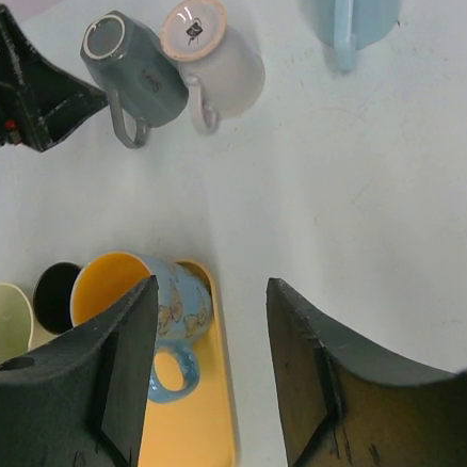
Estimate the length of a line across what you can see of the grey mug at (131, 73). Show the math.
True size ≈ 12.4 cm
Edges: (103, 16), (158, 126)
Apparent size = √((158 − 103)² + (126 − 16)²) = 123 px
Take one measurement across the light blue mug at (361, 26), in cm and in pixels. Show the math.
True size ≈ 7.3 cm
Edges: (316, 26), (392, 26)
Apparent size = 392 − 316 = 76 px
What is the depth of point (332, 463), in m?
0.073
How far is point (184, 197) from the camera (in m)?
0.455
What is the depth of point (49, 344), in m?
0.089
